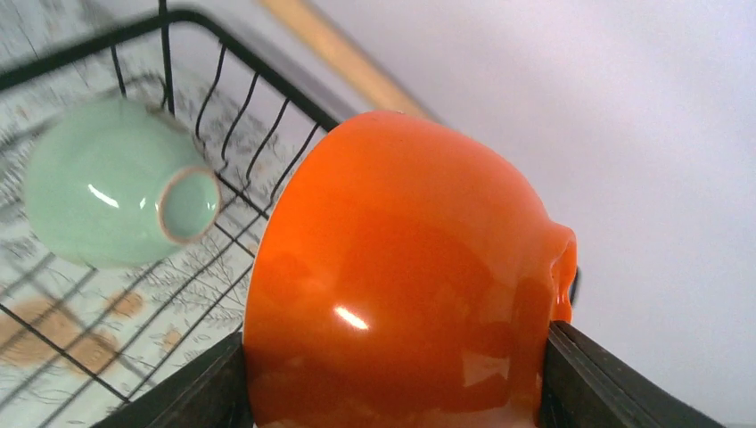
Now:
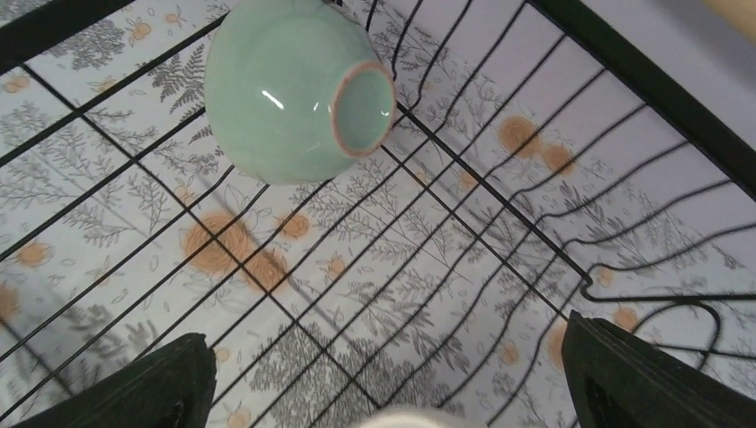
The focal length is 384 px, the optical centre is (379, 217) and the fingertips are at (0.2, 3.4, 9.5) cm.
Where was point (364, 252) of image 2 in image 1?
[200, 322]
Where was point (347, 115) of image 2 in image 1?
[173, 211]
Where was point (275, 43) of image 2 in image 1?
[101, 147]
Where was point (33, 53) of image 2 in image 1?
out of view
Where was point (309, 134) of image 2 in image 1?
[136, 226]
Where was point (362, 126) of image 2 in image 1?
[188, 218]
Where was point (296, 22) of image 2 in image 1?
[123, 131]
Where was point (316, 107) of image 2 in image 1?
[143, 204]
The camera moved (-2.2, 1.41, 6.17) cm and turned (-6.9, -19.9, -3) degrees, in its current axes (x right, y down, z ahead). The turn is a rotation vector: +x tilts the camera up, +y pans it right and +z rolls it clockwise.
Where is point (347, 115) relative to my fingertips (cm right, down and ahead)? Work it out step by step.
Match in image 1: (173, 211)
Lens distortion: small
Corrected for the turn = (173, 211) rotated by (6.9, 19.9, 3) degrees = (323, 161)
Shift in y = 161 − 115 = 46 px
Pixels from centre = 161 − 217 = -56 px
Depth = (focal length × move down − pixels from centre × move ahead) / shift = (384 × 1.41 − (-56) × 6.17) / 46 = (541.44 − (-345.52)) / 46 = 886.96 / 46 = 19.3 cm
Right of the camera = (x − centre x) × depth / focal length = (347 − 379) × 19.3 / 384 = -1.6 cm
Down from the camera = (y − centre y) × depth / focal length = (115 − 217) × 19.3 / 384 = -5.1 cm
From the fingertips = (right, down, depth) − fingertips = (-1.6, -5.1, 19.3) − (0.2, 3.4, 9.5) = (-1.8, -8.5, 9.8) cm
Between the fingers? no
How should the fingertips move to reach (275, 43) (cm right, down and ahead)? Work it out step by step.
Match in image 1: (101, 147)
Lens distortion: small
Corrected for the turn = (101, 147) rotated by (6.9, 19.9, 3) degrees = (269, 103)
Shift in y = 103 − 43 = 60 px
Pixels from centre = 103 − 217 = -114 px
Depth = (focal length × move down − pixels from centre × move ahead) / shift = (384 × 1.41 − (-114) × 6.17) / 60 = (541.44 − (-703.38)) / 60 = 1244.82 / 60 = 20.7 cm
Right of the camera = (x − centre x) × depth / focal length = (275 − 379) × 20.7 / 384 = -5.6 cm
Down from the camera = (y − centre y) × depth / focal length = (43 − 217) × 20.7 / 384 = -9.4 cm
From the fingertips = (right, down, depth) − fingertips = (-5.6, -9.4, 20.7) − (0.2, 3.4, 9.5) = (-5.8, -12.8, 11.2) cm
Between the fingers? no
